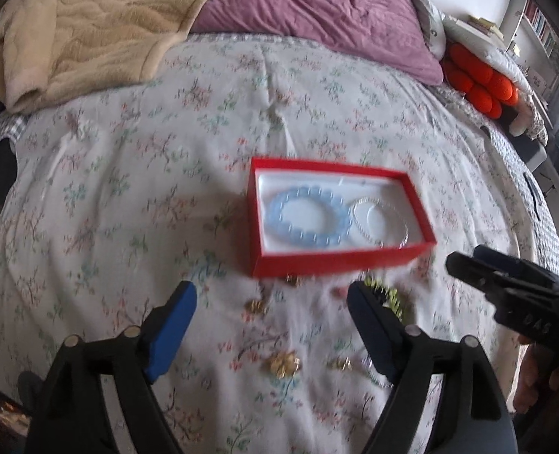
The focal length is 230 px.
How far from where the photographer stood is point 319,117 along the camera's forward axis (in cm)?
31.7

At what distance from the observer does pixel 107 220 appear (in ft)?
0.634

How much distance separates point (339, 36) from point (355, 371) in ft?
2.244

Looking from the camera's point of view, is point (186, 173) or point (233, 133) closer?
point (186, 173)

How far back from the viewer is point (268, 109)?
0.992ft

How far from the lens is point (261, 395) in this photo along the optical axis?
0.150 meters

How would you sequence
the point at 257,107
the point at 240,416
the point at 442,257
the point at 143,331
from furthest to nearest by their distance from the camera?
the point at 257,107, the point at 442,257, the point at 240,416, the point at 143,331

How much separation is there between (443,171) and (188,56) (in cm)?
50.2

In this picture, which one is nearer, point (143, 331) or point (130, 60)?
point (143, 331)

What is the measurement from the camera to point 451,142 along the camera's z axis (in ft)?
1.276

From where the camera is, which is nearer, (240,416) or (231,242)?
(240,416)

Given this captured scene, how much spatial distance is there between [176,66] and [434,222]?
471 millimetres

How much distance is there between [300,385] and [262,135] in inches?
10.97

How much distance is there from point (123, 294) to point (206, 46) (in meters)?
0.428

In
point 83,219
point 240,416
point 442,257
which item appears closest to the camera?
point 240,416

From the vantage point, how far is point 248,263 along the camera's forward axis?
0.665ft

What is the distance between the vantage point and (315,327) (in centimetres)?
19.1

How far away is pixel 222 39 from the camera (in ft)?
1.143

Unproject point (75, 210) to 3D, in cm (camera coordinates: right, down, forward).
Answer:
(-25.2, -2.0, 20.1)

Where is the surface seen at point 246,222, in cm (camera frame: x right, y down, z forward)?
(-3.2, -0.4, 22.0)

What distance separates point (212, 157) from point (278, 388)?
0.242 metres

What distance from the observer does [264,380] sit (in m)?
0.159

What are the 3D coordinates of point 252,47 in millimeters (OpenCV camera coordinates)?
(-47, -334, 332)
